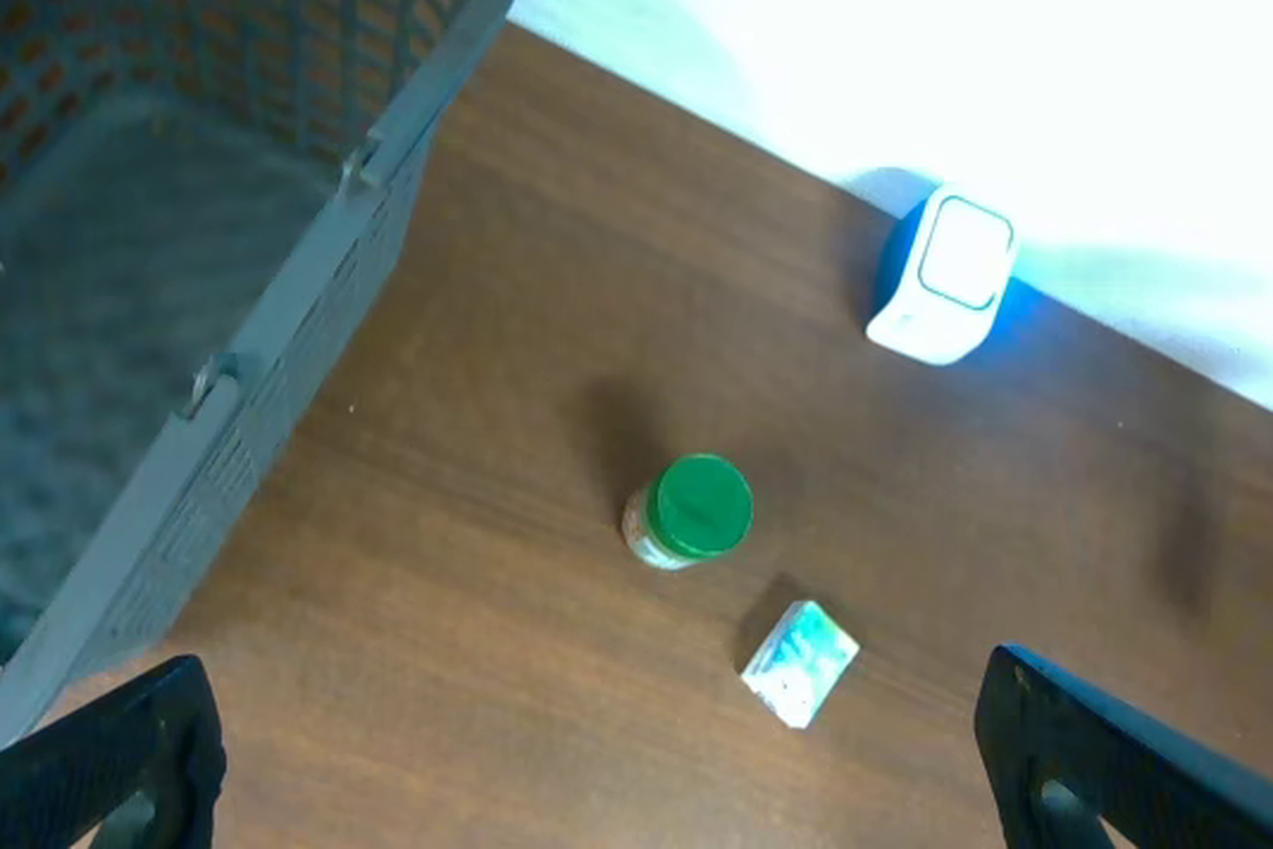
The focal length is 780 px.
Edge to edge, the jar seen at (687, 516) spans 63 millimetres.
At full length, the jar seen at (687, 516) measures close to 93 millimetres.
